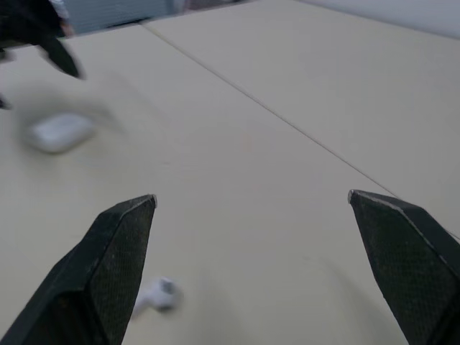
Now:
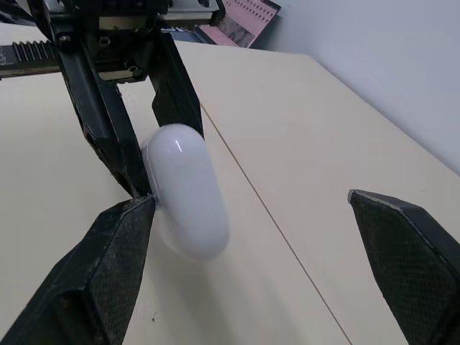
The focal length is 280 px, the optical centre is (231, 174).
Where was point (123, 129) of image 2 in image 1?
moved
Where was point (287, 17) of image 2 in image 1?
out of view
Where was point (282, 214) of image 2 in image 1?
[245, 90]
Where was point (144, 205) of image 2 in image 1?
on the gripper
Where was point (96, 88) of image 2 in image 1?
out of view
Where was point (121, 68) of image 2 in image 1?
out of view
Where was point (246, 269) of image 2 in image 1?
[216, 123]
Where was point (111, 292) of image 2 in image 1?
on the gripper
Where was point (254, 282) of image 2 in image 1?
[224, 128]
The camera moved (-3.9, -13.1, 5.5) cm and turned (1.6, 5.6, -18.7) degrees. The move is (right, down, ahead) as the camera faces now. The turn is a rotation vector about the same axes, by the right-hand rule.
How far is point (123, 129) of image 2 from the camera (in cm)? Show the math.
Match in image 1: it moved, so can't triangulate
Estimated depth ~ 11.0 cm
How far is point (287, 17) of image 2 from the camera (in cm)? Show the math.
Match in image 1: out of view, so can't triangulate
Estimated depth ~ 87.8 cm
